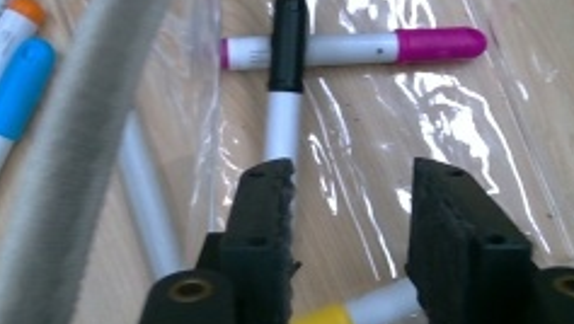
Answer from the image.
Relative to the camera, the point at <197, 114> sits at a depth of 0.254 metres.
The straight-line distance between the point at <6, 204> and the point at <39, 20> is 0.086 metres.
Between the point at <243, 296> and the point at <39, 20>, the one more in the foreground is the point at <243, 296>.
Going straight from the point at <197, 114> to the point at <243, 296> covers 0.184 metres.
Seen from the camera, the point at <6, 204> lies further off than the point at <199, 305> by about 0.175 metres.
